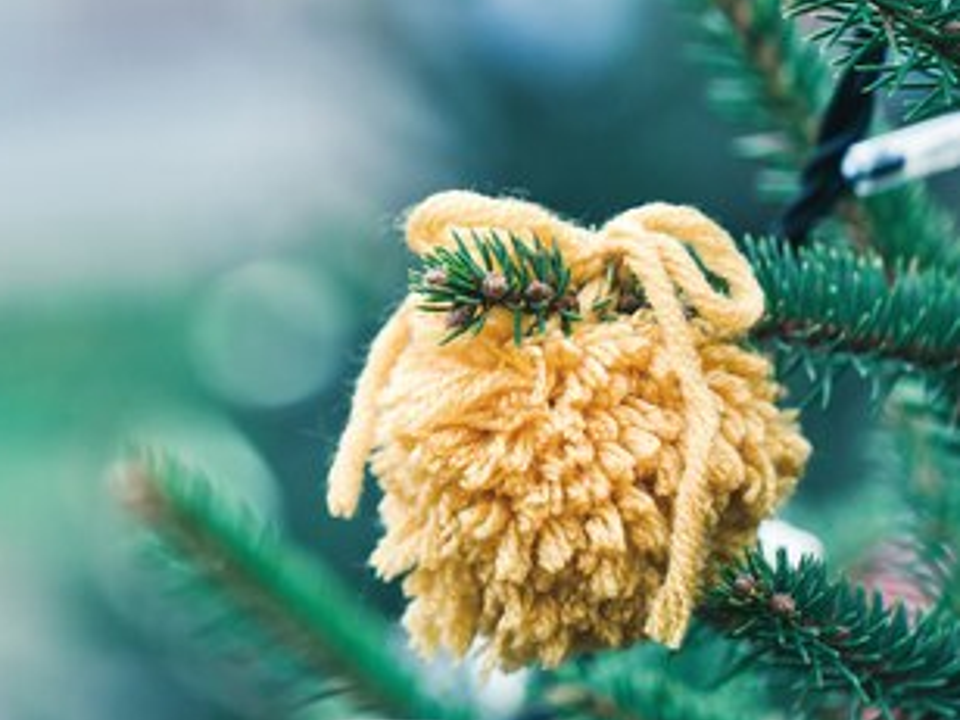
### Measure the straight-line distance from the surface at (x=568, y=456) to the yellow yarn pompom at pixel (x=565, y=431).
0.004 m

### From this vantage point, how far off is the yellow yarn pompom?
0.512 m

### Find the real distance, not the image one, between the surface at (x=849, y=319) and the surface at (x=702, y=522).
0.051 m

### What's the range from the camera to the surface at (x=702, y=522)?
0.506 m

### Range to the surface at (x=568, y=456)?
0.511 m

